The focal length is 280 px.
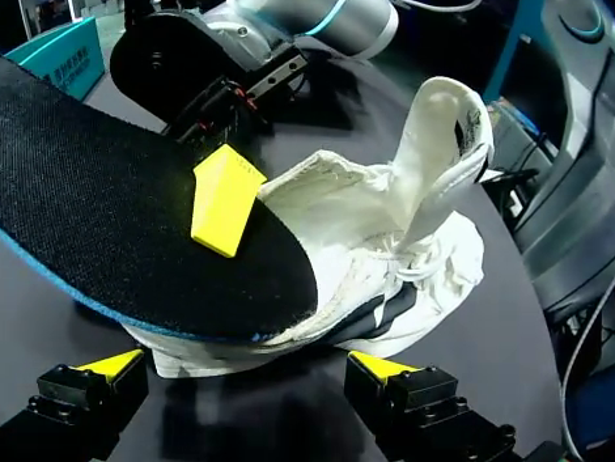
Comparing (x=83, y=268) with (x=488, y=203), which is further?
(x=488, y=203)

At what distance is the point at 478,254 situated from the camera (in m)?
0.203

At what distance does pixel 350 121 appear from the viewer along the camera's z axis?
381 millimetres

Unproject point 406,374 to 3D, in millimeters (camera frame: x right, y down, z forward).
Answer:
(34, 45, 78)

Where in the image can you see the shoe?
[386,251]

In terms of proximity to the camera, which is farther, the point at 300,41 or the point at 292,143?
the point at 300,41

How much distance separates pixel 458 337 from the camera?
21.5 centimetres

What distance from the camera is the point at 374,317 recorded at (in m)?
0.153

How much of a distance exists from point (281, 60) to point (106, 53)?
73.9 cm

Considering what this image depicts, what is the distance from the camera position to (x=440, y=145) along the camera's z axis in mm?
129

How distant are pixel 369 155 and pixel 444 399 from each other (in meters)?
0.308

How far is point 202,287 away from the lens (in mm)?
88

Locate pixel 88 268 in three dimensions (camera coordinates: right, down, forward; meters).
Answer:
(-0.056, 0.009, 0.054)

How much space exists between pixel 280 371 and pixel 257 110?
0.169 meters

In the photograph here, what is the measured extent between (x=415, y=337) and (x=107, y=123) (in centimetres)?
22.3

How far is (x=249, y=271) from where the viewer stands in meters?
0.112

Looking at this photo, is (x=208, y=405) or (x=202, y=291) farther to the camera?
(x=208, y=405)

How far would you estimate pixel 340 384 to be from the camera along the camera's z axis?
0.570 ft
